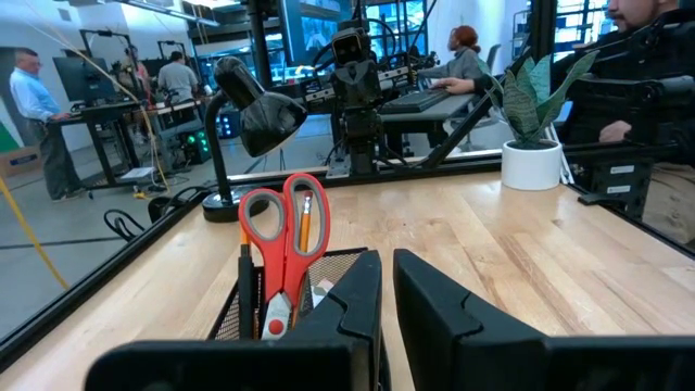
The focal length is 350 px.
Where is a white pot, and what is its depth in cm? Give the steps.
Pixel: (532, 166)
Edges: (502, 165), (560, 165)
Size in pixels = 560 - 502 = 58 px
Physical size ≈ 10.0 cm
Depth = focal length · physical size / size in pixels = 350 · 10.0 / 58 = 60.3 cm
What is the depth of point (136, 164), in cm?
408.0
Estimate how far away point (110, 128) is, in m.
3.896
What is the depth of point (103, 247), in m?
2.641
